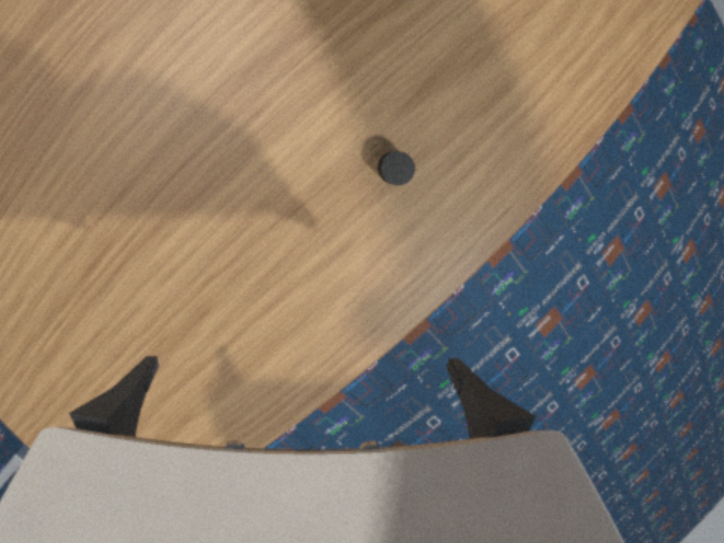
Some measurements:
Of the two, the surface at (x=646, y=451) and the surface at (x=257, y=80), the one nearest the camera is the surface at (x=257, y=80).
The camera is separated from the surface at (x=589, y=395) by 149cm.
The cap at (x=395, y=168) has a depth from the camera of 19cm.
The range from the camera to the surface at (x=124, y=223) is 18cm.
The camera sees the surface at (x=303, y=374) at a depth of 22cm.
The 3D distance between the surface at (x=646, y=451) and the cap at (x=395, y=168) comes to 237cm.
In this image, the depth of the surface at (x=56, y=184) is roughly 17cm.
